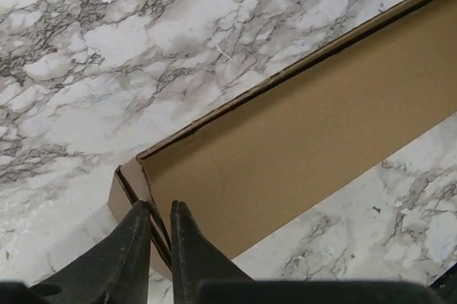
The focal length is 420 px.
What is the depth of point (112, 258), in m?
0.09
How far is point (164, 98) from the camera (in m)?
0.39
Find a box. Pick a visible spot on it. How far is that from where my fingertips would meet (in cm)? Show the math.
Where the fingertips would meet: at (160, 210), depth ~ 14.9 cm
Box: at (258, 161), depth ~ 19.5 cm
Ahead = object depth - fingertip depth = 19.5 - 14.9 = 4.6 cm
Right of the fingertips ~ 4.3 cm
Down from the fingertips ~ -1.7 cm
Total distance = sqrt(ahead**2 + right**2 + down**2) = sqrt(4.6**2 + 4.3**2 + (-1.7)**2) = 6.5 cm
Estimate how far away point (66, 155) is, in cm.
36.1
